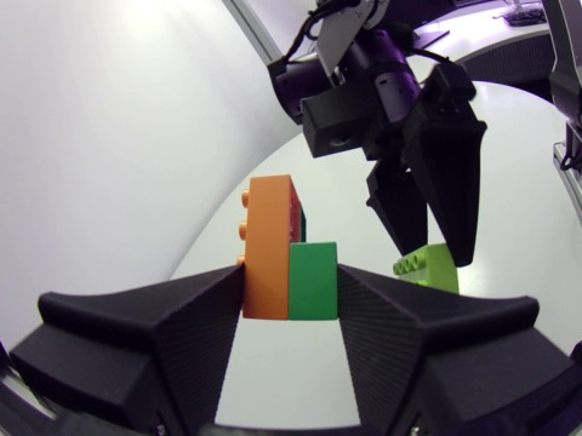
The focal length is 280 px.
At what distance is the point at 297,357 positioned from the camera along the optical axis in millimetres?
339

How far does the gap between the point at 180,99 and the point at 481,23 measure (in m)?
1.51

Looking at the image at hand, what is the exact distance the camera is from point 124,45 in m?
0.61

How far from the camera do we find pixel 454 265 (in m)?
0.14

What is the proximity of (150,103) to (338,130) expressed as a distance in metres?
0.74

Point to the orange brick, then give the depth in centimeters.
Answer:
(267, 247), 10.8 centimeters

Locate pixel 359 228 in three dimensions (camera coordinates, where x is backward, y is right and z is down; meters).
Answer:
(-0.458, 0.116, 0.018)

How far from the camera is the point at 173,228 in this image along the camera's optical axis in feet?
2.43

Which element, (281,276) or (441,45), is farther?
(441,45)

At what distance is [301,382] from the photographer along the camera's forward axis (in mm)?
308

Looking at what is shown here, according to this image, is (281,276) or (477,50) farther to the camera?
(477,50)

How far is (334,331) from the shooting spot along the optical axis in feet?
1.12

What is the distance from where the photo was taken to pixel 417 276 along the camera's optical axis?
14.8cm

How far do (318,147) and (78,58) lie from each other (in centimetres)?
77.7

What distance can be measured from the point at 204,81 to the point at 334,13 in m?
0.84

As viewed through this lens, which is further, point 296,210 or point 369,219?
point 369,219

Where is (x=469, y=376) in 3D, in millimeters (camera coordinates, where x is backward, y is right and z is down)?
(-28, 25, 23)

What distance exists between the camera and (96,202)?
1.840ft
